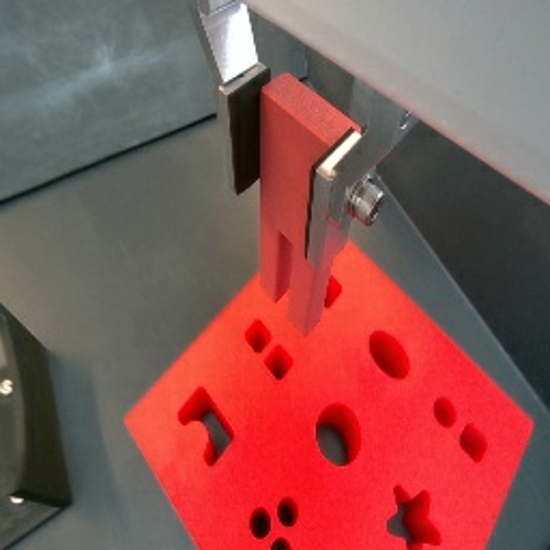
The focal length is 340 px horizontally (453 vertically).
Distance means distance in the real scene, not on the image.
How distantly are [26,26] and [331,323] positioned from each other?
0.427 meters

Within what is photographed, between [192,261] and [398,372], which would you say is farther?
[192,261]

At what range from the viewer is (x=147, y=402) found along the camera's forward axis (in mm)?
262

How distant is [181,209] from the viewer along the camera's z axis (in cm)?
40.4

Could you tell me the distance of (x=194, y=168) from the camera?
43.2 centimetres

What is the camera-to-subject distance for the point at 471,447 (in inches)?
10.55

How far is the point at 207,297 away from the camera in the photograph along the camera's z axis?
0.358 meters

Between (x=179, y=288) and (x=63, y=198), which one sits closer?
(x=179, y=288)

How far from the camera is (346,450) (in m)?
0.294

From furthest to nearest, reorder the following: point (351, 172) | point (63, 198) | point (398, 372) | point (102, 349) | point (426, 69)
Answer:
point (63, 198), point (102, 349), point (398, 372), point (351, 172), point (426, 69)

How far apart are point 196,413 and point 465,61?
274mm

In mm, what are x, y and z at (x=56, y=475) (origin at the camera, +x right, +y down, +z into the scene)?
(-171, 122, 268)

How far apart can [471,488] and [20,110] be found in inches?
21.03

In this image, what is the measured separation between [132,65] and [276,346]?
337 millimetres

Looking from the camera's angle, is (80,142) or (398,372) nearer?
(398,372)

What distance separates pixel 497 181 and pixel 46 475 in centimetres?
43.5

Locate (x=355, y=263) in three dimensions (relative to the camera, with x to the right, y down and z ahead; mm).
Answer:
(83, -9, 320)

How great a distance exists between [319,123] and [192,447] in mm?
202

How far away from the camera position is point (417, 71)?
0.068 meters

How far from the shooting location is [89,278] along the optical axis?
1.190ft

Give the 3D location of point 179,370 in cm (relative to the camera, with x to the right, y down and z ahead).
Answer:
(-7.3, 5.8, 27.3)

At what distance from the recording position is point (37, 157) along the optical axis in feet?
1.316

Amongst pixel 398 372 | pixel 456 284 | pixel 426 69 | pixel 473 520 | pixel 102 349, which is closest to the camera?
pixel 426 69
